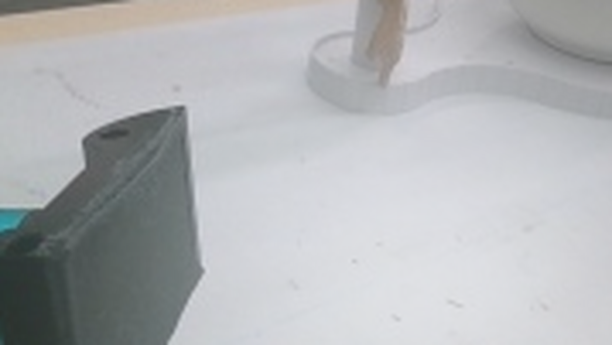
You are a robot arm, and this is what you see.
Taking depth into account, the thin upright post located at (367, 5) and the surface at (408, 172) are 82mm apart.
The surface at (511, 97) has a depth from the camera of 358mm.
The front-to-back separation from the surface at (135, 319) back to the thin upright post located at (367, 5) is 241mm.
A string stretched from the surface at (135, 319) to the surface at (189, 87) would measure 258mm.
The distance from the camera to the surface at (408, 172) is 296mm.
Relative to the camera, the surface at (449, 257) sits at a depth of 255mm.
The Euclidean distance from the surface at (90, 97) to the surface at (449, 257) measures 166mm.
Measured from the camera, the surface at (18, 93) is 318mm away.
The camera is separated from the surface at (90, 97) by 322mm.
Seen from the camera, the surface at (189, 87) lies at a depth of 336mm.
